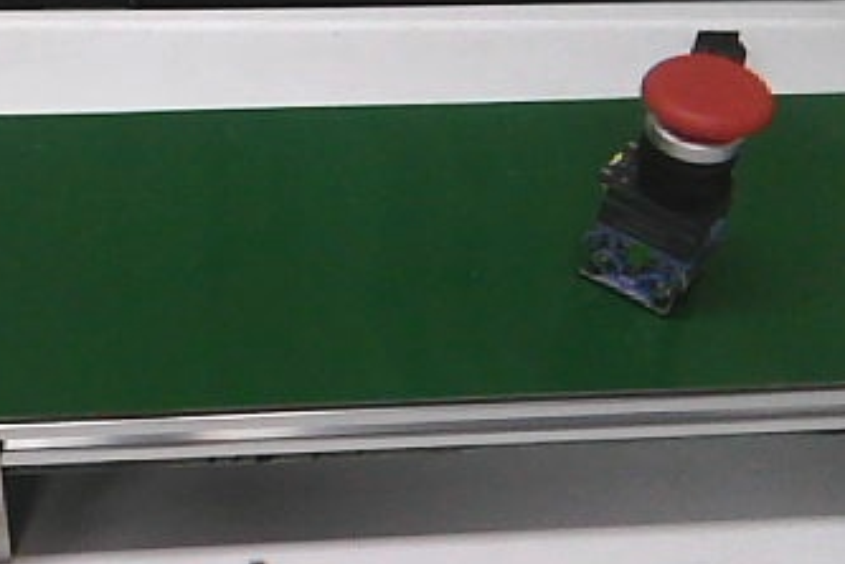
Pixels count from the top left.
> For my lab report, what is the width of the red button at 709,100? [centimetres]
3.7
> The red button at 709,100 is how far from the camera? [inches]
14.7
